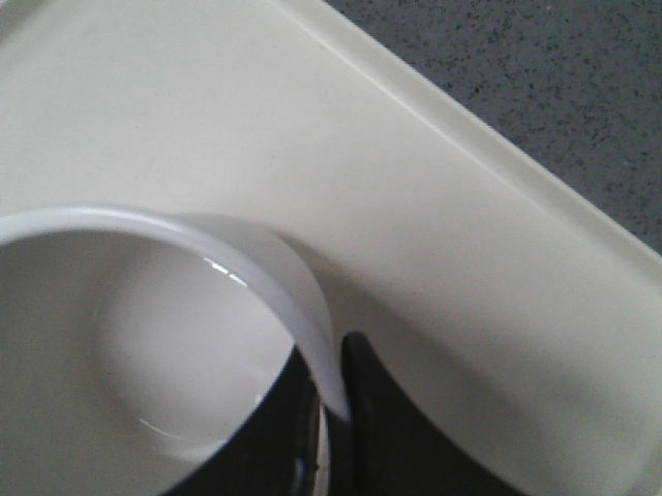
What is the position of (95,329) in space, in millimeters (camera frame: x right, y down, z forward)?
(-73, 29, 163)

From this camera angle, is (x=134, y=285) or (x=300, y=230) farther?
(x=300, y=230)

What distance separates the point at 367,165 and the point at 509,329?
8.4cm

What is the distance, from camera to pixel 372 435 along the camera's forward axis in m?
0.075

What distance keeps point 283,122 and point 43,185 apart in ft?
0.314

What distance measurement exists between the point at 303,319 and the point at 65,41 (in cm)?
18.3

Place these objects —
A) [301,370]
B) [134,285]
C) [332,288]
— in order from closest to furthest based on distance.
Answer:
[301,370] → [134,285] → [332,288]

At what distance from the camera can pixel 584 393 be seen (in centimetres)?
19.2

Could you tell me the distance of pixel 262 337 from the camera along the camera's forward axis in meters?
0.176

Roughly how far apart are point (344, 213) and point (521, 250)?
7.1 centimetres

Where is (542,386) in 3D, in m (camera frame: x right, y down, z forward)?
(0.080, 0.056, 0.192)

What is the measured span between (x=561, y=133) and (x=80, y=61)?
20.0 cm

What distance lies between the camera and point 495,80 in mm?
219

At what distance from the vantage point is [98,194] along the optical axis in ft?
0.651

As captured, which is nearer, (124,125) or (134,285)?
(134,285)

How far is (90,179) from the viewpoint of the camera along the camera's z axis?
0.654 feet

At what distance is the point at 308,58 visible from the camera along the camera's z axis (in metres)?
0.213

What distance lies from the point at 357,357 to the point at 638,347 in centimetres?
14.9

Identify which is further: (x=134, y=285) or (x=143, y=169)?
(x=143, y=169)

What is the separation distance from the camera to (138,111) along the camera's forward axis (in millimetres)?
206

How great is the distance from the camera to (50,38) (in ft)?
0.687

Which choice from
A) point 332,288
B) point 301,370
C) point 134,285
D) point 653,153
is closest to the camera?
point 301,370

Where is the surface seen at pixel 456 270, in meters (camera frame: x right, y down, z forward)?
(0.050, 0.013, 0.199)
